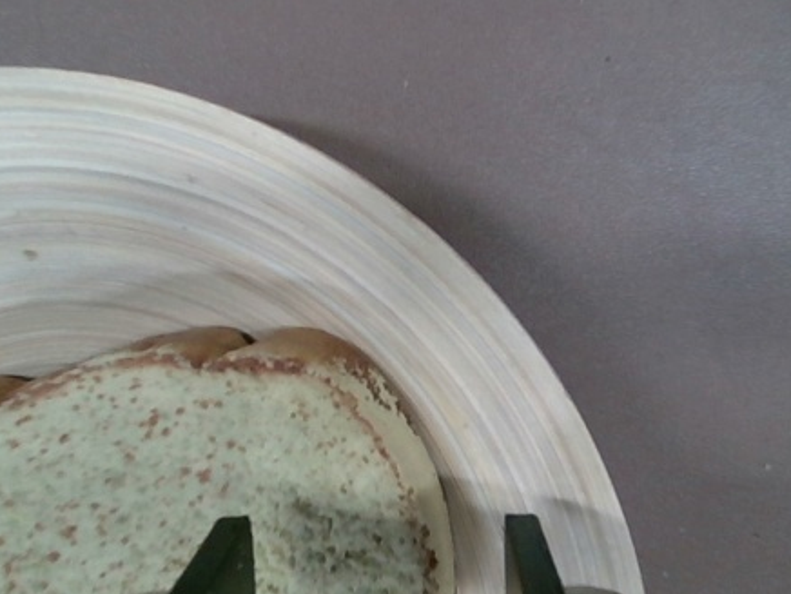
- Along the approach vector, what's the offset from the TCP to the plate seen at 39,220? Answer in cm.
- 1.8 cm
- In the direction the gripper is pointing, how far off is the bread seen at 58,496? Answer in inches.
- 0.5 in
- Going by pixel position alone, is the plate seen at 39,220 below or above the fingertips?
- above
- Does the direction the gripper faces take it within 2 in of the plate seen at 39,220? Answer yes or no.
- no
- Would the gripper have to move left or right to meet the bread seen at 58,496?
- left
